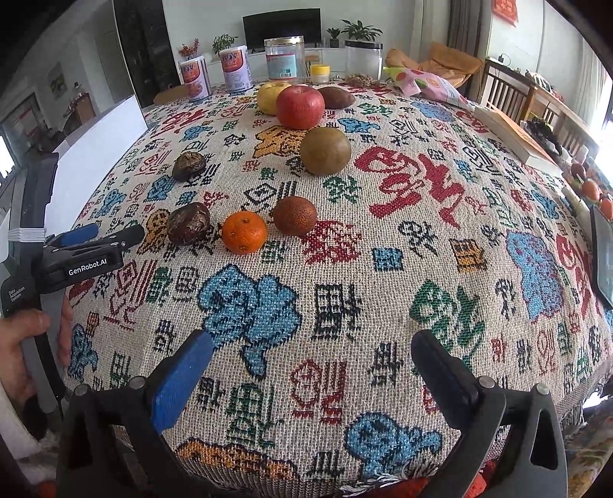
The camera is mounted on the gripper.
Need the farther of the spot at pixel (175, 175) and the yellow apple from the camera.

the yellow apple

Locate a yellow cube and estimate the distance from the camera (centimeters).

no yellow cube visible

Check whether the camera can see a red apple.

yes

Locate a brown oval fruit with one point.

(337, 97)

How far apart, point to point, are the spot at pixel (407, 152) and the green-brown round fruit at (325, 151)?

12.1 cm

